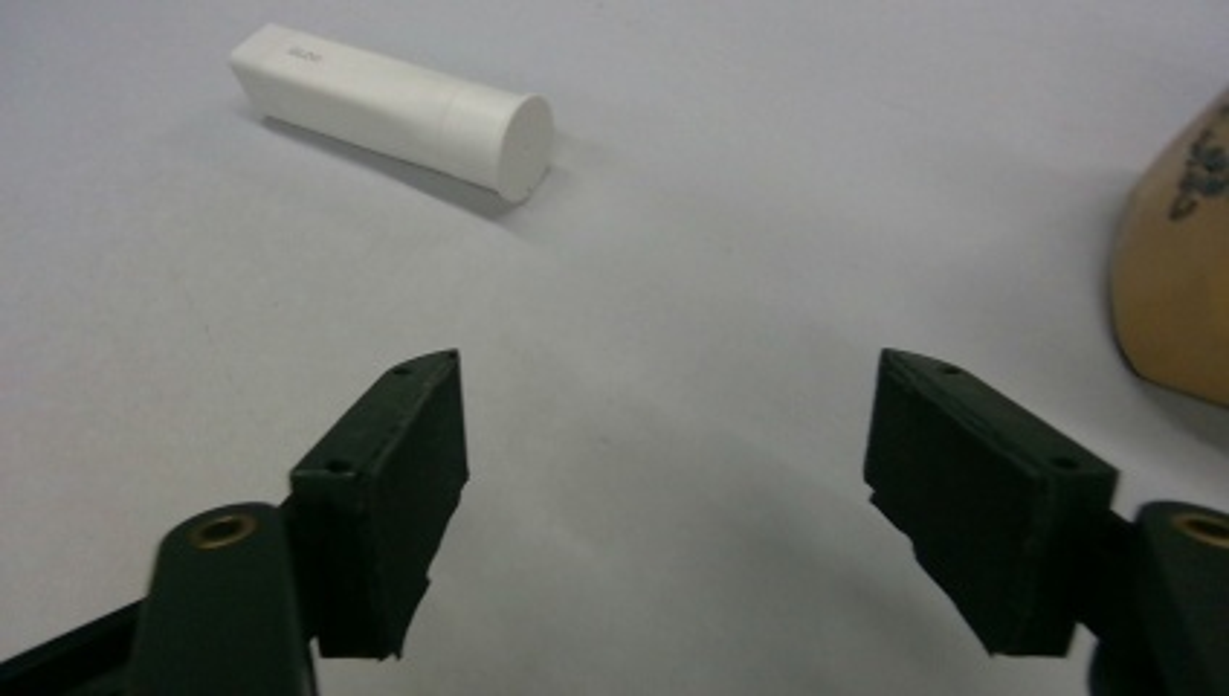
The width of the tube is 1.0in.
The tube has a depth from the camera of 6.1in.
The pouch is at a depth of 4.9in.
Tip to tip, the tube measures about 3.6in.
